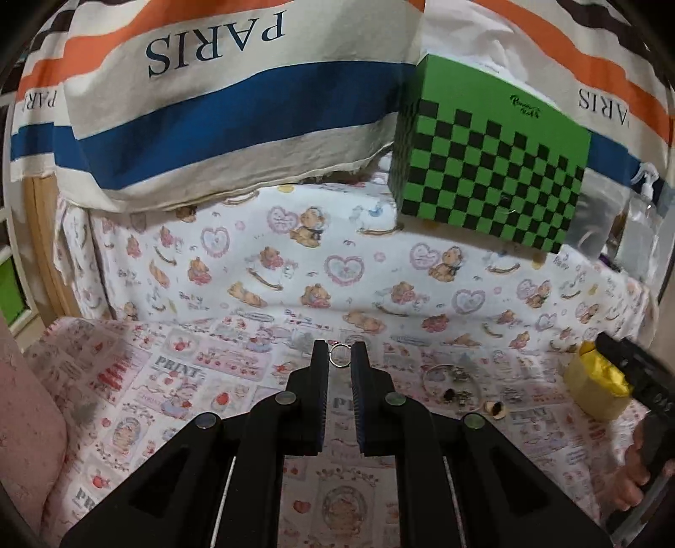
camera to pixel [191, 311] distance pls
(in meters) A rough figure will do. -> 0.28
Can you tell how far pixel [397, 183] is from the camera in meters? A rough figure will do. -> 0.22
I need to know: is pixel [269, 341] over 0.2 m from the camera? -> yes
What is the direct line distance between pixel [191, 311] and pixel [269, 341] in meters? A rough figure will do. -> 0.12
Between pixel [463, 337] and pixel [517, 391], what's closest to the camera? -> pixel [517, 391]
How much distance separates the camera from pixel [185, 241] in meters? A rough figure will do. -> 0.24
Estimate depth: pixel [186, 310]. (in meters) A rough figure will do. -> 0.28
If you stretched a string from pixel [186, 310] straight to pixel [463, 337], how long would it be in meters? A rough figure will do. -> 0.34
